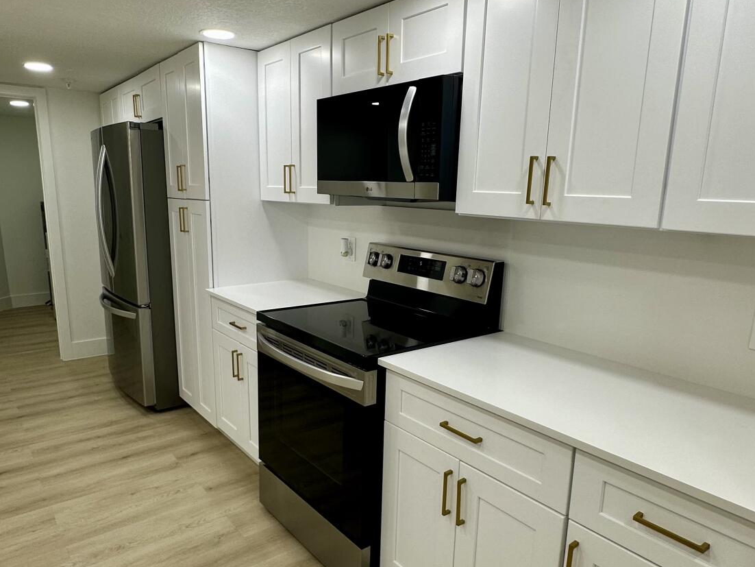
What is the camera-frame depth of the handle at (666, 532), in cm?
114.4
